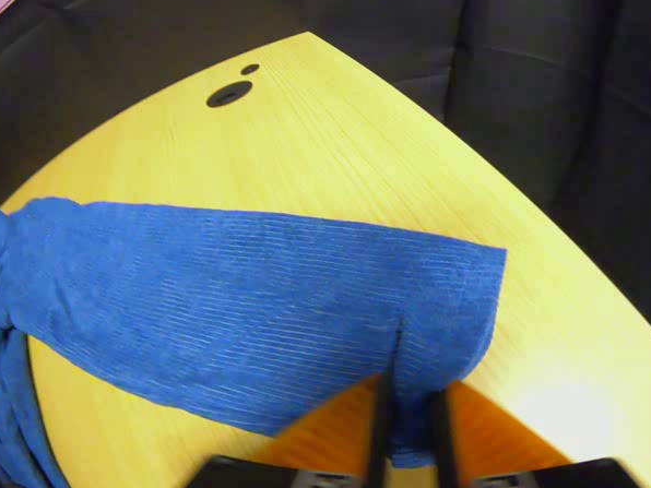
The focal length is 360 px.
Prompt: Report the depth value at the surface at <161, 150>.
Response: Around 31.9 centimeters.

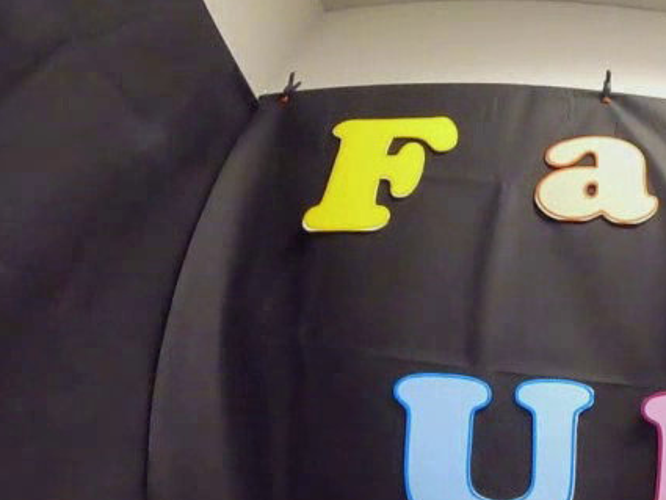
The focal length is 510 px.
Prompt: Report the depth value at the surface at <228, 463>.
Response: Around 82.7 centimeters.

